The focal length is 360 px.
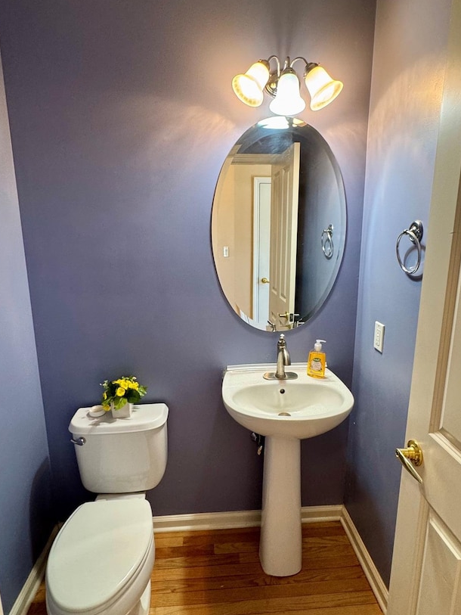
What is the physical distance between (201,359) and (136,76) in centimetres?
116

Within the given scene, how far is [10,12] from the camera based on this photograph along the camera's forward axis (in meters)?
1.30

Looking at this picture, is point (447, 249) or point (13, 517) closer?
point (447, 249)

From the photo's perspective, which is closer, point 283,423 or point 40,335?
point 283,423

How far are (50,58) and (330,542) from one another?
237cm

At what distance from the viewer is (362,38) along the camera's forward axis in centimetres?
140

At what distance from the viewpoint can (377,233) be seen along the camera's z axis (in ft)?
4.68

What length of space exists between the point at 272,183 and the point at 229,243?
0.31m

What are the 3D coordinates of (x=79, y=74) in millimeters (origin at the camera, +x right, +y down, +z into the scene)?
(-566, -873, 1359)

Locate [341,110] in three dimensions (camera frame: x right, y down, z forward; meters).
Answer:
(0.45, -0.79, 1.45)

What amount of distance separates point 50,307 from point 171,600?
1.28 m

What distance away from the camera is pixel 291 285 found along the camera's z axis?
1.60m

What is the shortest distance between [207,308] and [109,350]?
1.52 feet

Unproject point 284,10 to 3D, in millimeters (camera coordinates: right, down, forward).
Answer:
(203, -1116, 1361)

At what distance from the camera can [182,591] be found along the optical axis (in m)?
1.49

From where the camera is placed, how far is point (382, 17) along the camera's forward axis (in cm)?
134

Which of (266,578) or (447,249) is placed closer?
(447,249)

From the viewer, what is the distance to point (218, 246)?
152cm

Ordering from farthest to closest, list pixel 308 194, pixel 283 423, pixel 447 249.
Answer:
pixel 308 194 > pixel 283 423 > pixel 447 249

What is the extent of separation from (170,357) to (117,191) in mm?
726

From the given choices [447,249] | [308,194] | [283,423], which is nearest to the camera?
[447,249]

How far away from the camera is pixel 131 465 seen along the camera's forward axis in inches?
59.1

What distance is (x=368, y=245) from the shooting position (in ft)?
4.95
